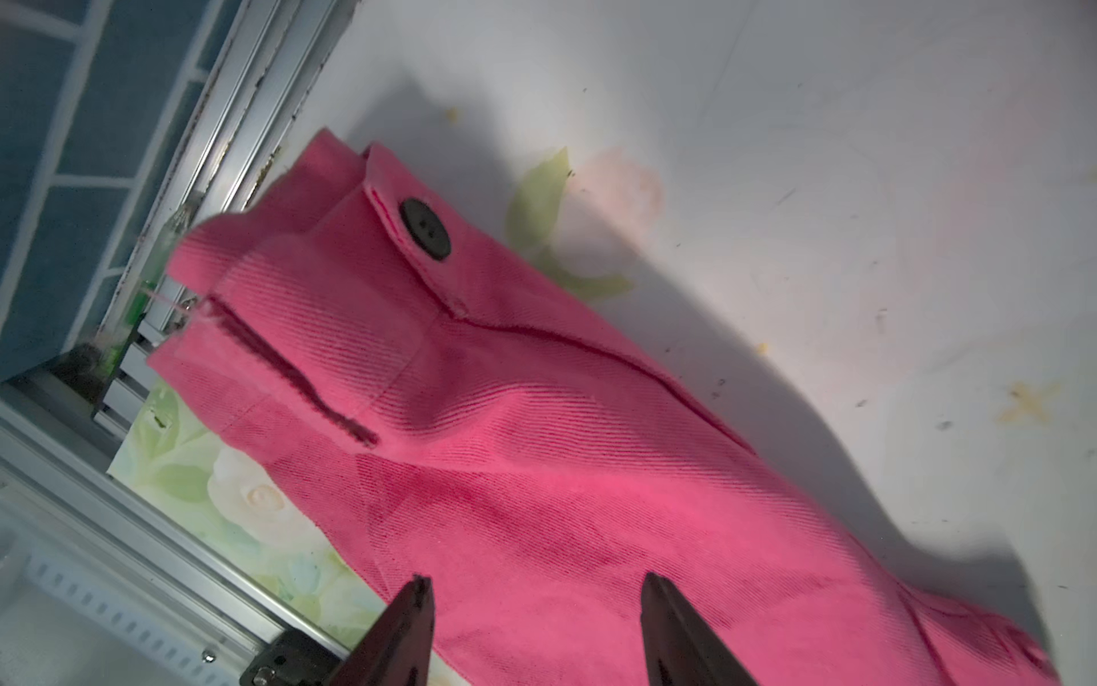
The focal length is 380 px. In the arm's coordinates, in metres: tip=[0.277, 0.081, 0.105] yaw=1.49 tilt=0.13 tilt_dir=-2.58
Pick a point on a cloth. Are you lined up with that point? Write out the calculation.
Cloth: pixel (463, 496)
Going straight down, the gripper lands at: (552, 399)
Gap right in the image ≈ -0.039 m
Gap up in the image ≈ -0.034 m
Image right, in the arm's axes = (cos(yaw), sin(yaw)) = (cos(1.49), sin(1.49)) = (0.081, 0.997)
Image up, in the arm's axes = (-sin(yaw), cos(yaw)) = (-0.997, 0.081)
Move = gap right × image right + gap up × image up = -0.039 × (0.081, 0.997) + (-0.034) × (-0.997, 0.081) = (0.031, -0.042) m
New position = tip + move = (0.277, 0.081) + (0.031, -0.042) = (0.308, 0.039) m
Distance to move = √(0.031² + (-0.042)²) = 0.052 m
Lined up (within 0.02 m)? 0.052 ≥ 0.02, so no
